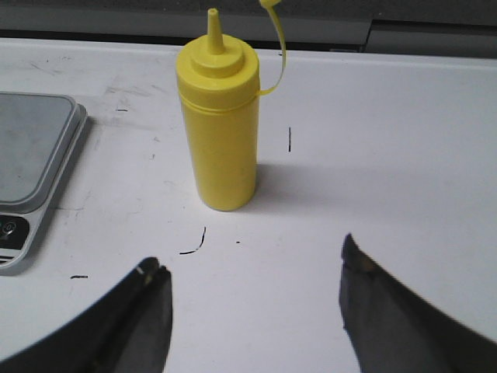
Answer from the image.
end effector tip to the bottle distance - 17.8 cm
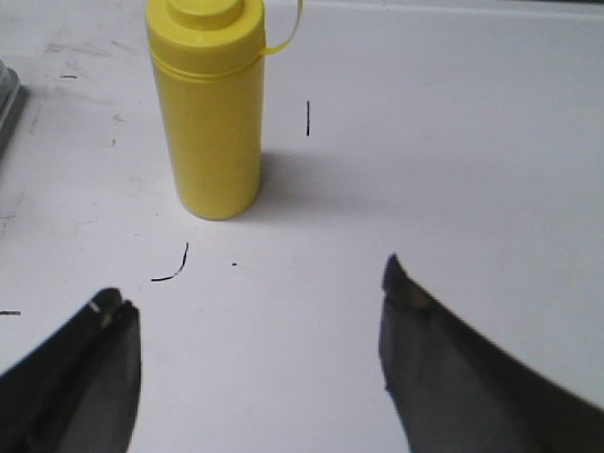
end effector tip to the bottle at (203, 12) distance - 18.0 cm
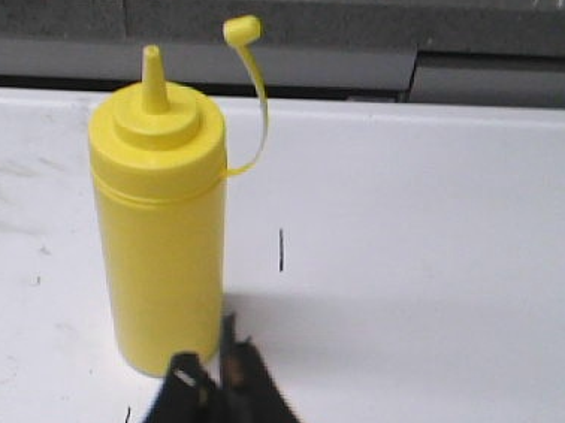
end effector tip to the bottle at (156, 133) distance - 19.4 cm
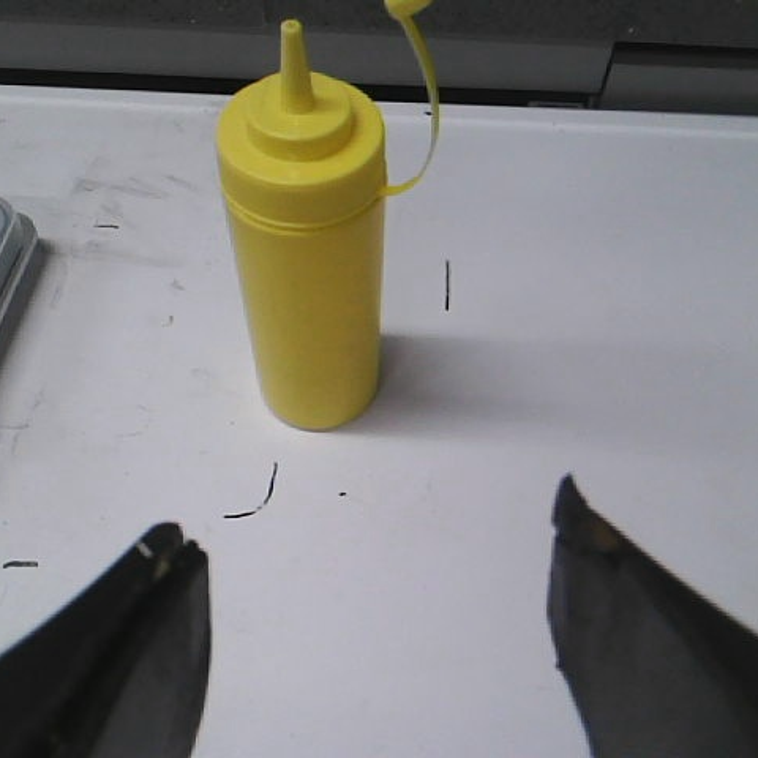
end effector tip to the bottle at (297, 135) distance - 17.9 cm
